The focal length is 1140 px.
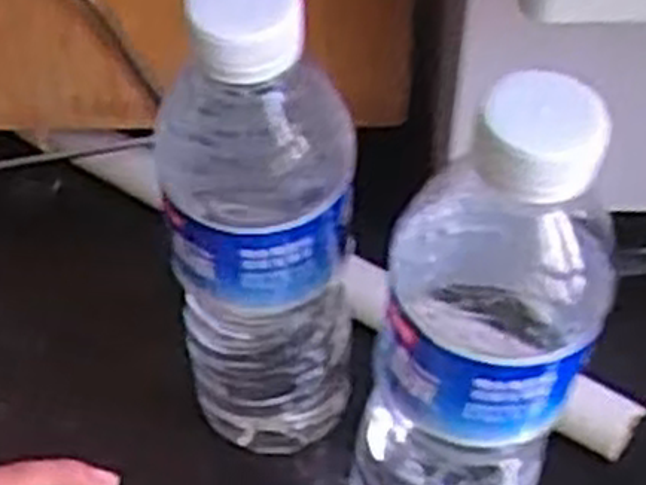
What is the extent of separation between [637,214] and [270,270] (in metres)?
0.22

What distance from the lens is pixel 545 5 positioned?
0.34m

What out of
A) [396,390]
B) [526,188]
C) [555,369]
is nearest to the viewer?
[526,188]

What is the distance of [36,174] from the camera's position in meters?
0.55

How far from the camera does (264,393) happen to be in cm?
46.0

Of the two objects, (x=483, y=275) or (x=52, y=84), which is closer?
(x=483, y=275)

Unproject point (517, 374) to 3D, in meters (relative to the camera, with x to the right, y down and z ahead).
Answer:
(0.055, 0.037, 0.327)

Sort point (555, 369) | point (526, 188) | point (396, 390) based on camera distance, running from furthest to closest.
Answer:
point (396, 390)
point (555, 369)
point (526, 188)

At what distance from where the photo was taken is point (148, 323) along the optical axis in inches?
23.43

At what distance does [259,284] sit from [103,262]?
0.22 meters

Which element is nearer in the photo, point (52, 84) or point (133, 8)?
point (52, 84)

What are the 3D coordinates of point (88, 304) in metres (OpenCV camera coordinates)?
(-0.122, 0.032, 0.587)

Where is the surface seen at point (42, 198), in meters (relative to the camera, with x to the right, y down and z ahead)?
(-0.138, -0.022, 0.559)

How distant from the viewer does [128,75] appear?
0.52 metres

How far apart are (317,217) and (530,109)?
9.1 cm

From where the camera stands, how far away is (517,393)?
0.34 metres

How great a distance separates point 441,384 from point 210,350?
0.13 m

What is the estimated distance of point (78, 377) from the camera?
1.976 feet

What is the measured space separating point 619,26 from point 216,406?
21.6cm

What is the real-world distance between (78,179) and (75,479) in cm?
16.2

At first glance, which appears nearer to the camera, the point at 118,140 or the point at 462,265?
the point at 462,265

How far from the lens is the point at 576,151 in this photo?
285 millimetres

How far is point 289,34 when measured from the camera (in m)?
0.32
